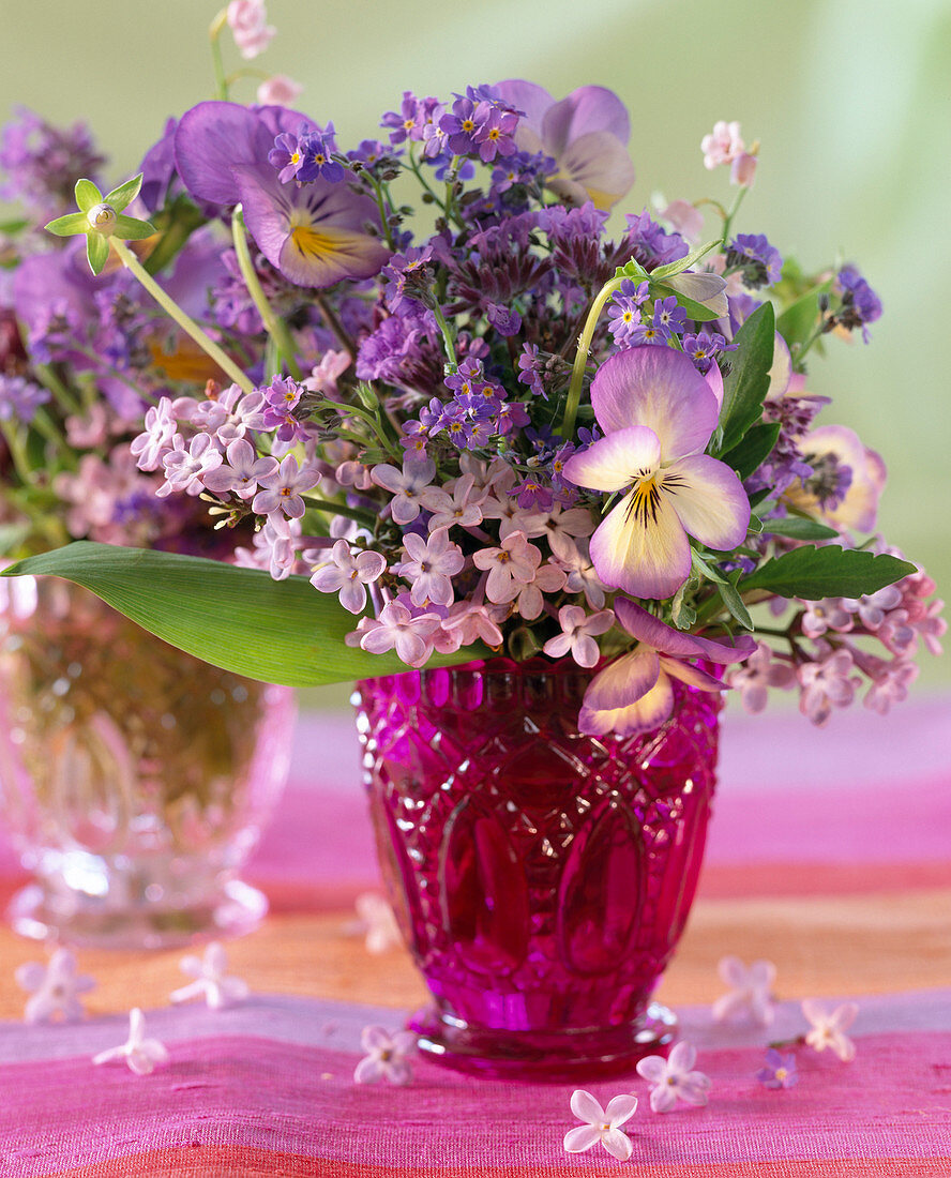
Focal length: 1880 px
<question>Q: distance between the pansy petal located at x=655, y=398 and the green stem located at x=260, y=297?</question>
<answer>Approx. 103 mm</answer>
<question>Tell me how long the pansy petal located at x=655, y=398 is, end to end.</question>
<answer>Approx. 26 mm</answer>
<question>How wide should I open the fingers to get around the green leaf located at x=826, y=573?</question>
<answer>Approx. 10 mm</answer>
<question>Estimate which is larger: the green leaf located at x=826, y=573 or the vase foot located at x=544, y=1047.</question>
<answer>The vase foot</answer>
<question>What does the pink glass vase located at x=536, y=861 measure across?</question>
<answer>Approx. 74 mm</answer>
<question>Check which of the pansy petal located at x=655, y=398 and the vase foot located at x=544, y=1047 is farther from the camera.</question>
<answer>The vase foot</answer>
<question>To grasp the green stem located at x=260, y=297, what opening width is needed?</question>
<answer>Approx. 3 mm</answer>
